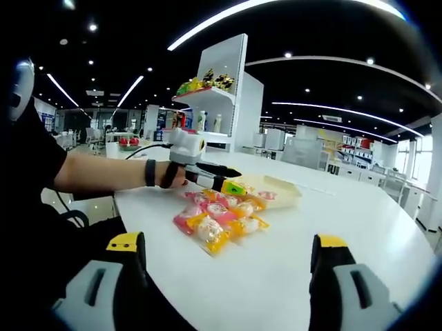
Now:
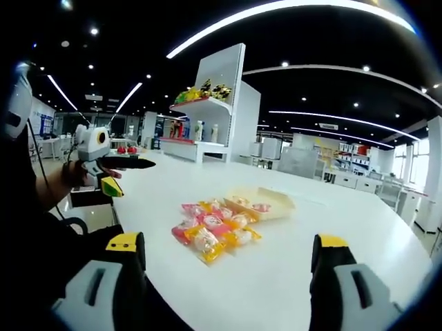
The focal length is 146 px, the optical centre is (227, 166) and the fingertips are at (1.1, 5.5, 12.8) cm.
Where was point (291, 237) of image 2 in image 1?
[298, 226]
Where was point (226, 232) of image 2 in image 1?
[231, 220]
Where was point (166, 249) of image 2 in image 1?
[168, 240]
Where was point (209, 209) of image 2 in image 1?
[213, 197]
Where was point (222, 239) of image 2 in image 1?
[227, 228]
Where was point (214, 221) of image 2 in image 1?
[218, 208]
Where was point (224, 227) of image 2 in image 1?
[229, 215]
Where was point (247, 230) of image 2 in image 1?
[253, 218]
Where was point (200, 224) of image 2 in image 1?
[204, 212]
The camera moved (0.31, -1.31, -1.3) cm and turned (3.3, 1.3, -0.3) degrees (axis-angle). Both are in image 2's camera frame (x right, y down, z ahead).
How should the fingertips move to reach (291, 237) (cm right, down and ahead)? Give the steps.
Same point in image 1: (298, 226)
Lens distortion: too large to triangulate
Depth by eye ~ 26.2 cm
Right of the camera ~ 13.5 cm
Down from the camera ~ 15.0 cm
From the fingertips = (right, down, depth) - fingertips = (13.5, 15.0, 26.2) - (1.1, 5.5, 12.8) = (12.4, 9.5, 13.4) cm
Between the fingers? no
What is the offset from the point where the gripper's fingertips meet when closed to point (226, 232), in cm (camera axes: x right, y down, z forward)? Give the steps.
Same point in image 1: (231, 220)
Lens distortion: small
With the camera's turn undone = (231, 220) rotated by (-3.3, -1.3, 0.3) degrees = (227, 230)
Disparity in y = 230 - 232 = -2 px, too small to triangulate
Depth by eye ~ 24.5 cm
Right of the camera ~ -0.2 cm
Down from the camera ~ 11.8 cm
From the fingertips = (right, down, depth) - fingertips = (-0.2, 11.8, 24.5) - (1.1, 5.5, 12.8) = (-1.3, 6.3, 11.7) cm
Between the fingers? no
